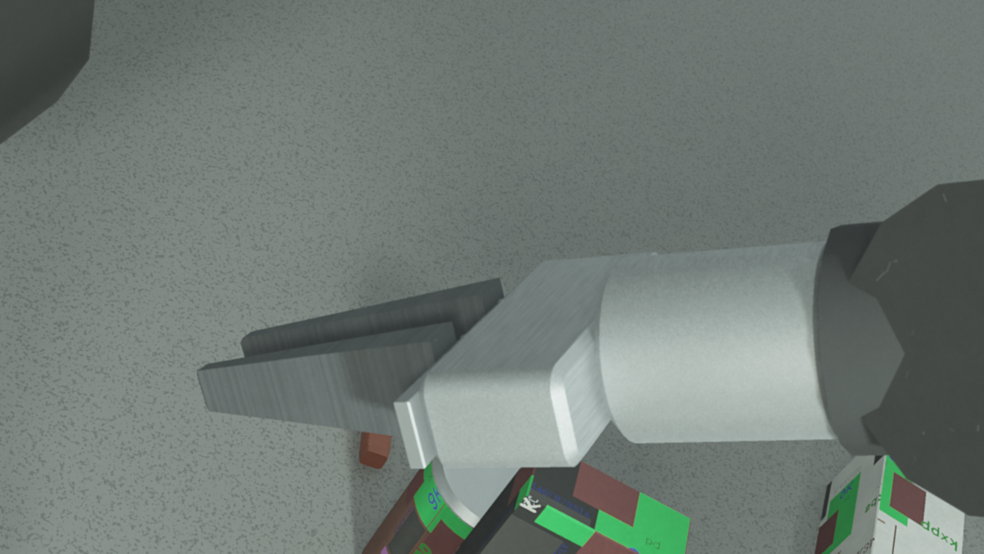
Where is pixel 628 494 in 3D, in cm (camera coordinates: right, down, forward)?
(6.5, 10.3, 69.4)

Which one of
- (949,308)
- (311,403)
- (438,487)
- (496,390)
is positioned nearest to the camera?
(949,308)

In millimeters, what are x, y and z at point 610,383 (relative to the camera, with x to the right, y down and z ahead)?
(38, 35, 472)

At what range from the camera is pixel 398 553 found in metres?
0.78

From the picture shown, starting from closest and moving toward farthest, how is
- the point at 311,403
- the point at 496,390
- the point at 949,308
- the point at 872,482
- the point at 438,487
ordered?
the point at 949,308, the point at 496,390, the point at 311,403, the point at 438,487, the point at 872,482

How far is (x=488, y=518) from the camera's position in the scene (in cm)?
71.6

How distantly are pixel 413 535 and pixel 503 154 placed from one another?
46.9 cm

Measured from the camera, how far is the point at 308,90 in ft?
3.65

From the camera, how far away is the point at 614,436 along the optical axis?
1002 millimetres

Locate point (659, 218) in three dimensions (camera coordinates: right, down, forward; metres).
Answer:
(0.140, -0.048, 1.212)

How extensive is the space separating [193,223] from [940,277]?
63.5 cm

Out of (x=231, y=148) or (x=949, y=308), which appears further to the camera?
(x=231, y=148)

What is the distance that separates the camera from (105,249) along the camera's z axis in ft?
2.98

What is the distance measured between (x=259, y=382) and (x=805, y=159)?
0.95 meters

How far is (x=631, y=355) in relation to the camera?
46.8 cm

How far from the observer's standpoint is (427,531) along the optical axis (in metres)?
0.76

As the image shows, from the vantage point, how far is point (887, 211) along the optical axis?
139.9 centimetres

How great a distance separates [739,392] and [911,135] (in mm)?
1155

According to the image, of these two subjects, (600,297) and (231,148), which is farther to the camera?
(231,148)

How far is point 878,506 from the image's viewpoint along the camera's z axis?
0.95m

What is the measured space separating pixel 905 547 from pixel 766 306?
1.786 feet

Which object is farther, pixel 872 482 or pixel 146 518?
pixel 872 482

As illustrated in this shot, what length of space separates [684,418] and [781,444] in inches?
24.98
